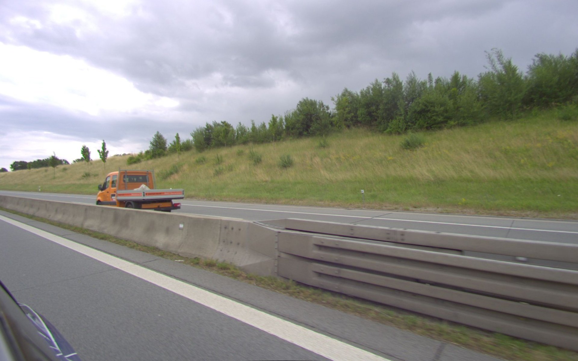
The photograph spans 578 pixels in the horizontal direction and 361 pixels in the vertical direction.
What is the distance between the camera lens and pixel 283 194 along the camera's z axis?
25.3 meters

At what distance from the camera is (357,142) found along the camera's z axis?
1282 inches

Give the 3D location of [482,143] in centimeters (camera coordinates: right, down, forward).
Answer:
(1468, -260, 2225)

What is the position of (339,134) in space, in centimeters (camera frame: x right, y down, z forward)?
(698, -552, 3818)

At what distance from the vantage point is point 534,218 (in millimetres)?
13066

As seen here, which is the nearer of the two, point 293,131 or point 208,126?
point 293,131

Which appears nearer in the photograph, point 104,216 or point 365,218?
point 104,216

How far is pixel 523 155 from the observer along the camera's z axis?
18.8m

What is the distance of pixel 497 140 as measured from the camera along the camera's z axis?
2219 cm

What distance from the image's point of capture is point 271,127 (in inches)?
1627

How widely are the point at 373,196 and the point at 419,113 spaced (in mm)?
15154

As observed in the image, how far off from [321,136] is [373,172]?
55.7ft

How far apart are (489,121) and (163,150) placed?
5702cm

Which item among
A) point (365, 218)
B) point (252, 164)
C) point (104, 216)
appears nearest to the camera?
point (104, 216)

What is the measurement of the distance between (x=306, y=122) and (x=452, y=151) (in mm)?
22429

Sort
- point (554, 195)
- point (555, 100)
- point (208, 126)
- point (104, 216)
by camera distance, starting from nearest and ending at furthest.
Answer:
point (104, 216) → point (554, 195) → point (555, 100) → point (208, 126)

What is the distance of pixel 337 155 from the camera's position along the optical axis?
29635mm

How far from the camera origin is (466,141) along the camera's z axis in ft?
78.2

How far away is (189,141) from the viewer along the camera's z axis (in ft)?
201

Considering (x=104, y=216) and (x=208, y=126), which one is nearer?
(x=104, y=216)

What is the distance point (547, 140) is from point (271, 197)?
19485mm

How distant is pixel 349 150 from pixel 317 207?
1185 centimetres

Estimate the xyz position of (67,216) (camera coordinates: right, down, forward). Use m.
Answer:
(-8.18, 1.34, 11.32)
